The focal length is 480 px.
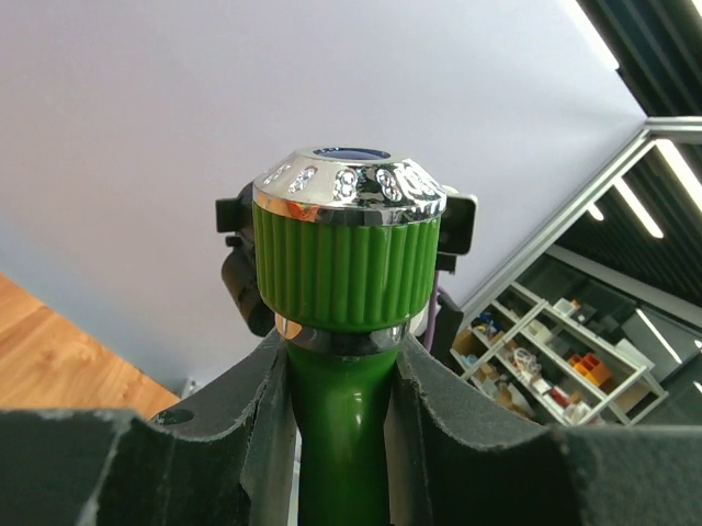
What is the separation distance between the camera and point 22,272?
0.757 metres

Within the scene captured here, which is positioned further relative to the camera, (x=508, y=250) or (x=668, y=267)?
(x=668, y=267)

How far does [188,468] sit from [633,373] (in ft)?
16.003

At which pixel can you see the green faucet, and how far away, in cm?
[346,269], 9.4 cm

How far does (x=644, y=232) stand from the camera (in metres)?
4.260

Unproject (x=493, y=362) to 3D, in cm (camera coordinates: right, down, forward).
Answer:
(153.5, 107.6, 513.3)

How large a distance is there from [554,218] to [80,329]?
2.834 ft

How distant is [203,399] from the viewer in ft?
0.267

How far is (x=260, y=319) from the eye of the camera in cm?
38.3

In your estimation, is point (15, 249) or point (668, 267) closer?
point (15, 249)

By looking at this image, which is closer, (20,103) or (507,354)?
(20,103)

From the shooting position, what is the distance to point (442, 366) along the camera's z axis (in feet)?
0.337

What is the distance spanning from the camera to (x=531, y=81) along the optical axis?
0.803 metres

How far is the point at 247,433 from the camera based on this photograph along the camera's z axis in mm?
62

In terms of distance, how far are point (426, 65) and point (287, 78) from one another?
0.734 feet

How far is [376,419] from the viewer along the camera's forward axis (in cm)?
10.6

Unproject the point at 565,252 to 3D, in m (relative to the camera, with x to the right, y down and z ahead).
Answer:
(2.487, -0.119, 5.515)

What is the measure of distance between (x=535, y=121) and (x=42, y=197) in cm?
82.2
